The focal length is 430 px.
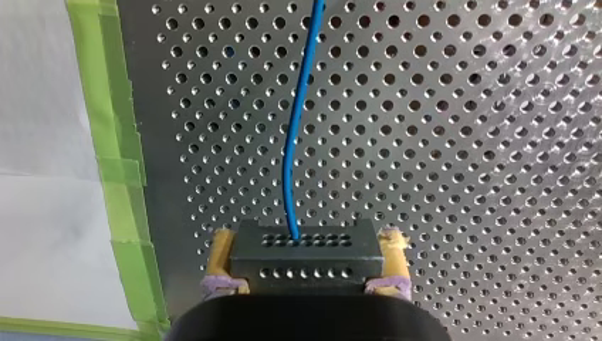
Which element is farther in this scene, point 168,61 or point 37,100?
point 37,100

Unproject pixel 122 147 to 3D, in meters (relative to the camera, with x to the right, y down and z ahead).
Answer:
(-0.155, -0.031, 0.369)

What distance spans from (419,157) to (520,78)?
0.291ft

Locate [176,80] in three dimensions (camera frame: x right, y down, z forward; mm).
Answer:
(-98, -80, 334)

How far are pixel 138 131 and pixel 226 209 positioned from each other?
3.97 inches

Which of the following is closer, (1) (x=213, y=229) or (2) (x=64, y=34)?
(2) (x=64, y=34)

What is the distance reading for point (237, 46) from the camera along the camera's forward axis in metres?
0.315

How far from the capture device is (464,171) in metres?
0.342

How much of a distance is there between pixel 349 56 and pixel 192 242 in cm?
22.8

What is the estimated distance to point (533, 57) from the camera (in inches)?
11.64

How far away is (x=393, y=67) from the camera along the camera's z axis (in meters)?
0.309

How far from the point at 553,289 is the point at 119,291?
426mm

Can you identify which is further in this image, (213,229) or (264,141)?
(213,229)

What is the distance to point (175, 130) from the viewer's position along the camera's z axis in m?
0.354

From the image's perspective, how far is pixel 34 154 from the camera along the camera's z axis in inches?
15.23

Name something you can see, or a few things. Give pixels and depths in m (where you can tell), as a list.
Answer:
- black rectangular connector block (305,245)
- green tape strip (114,141): 0.367 m

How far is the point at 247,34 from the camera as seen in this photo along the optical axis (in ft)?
1.019

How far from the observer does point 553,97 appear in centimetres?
30.7
